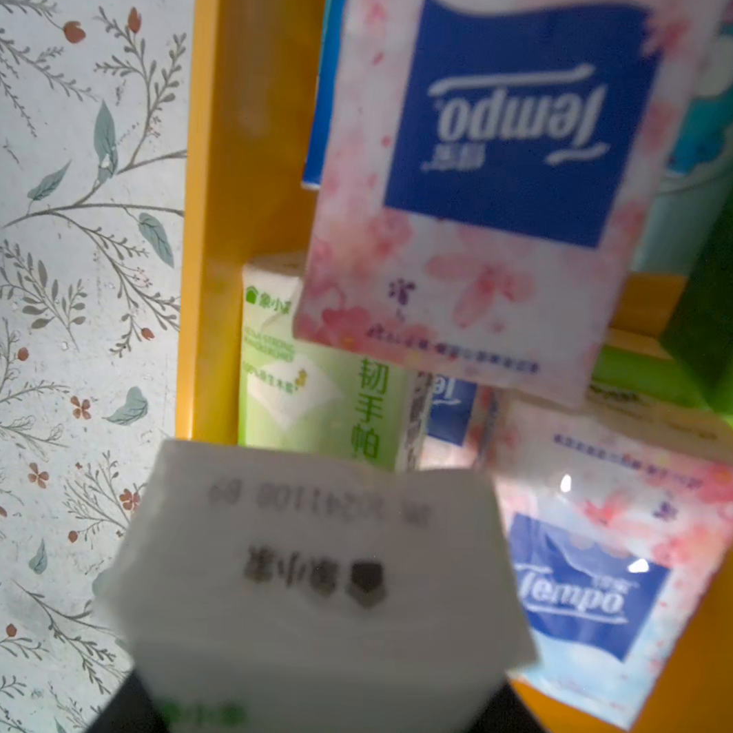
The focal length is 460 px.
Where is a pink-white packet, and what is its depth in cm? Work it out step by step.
Location: (527, 34)
Endpoints: (336, 81), (665, 159)
Apparent size = √((665 - 336)² + (159 - 81)²) = 338 px
True size ≈ 4.8 cm
Depth = focal length · true size / apparent size = 460 · 4.8 / 338 = 6.5 cm
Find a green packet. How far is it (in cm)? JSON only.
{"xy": [324, 401], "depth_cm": 11.4}
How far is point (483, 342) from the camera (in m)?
0.08
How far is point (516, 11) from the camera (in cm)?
6.3
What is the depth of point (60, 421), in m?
0.23
